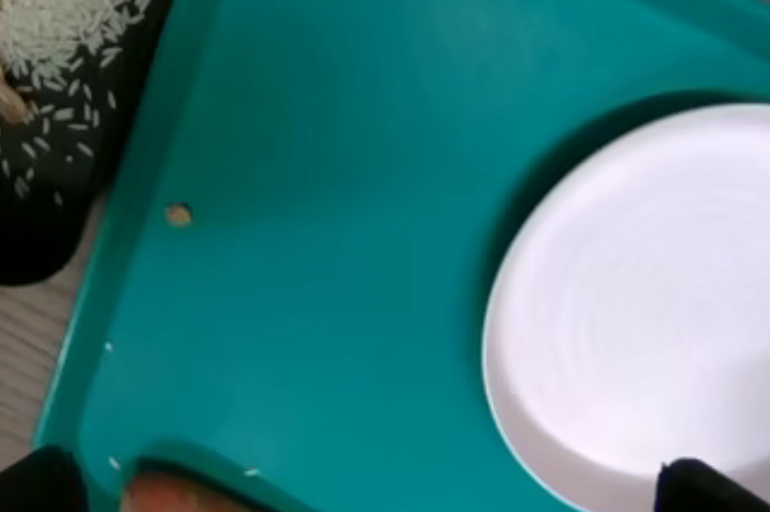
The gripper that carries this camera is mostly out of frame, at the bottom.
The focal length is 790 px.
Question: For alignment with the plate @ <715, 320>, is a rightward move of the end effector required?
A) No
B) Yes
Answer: B

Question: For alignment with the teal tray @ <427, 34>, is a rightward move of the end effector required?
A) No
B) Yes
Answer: B

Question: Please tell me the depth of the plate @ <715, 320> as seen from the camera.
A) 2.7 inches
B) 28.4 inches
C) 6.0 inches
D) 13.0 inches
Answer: D

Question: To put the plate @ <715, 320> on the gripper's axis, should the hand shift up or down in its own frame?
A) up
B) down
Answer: B

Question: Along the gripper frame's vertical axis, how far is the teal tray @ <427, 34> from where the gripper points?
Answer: Up 0.2 inches.

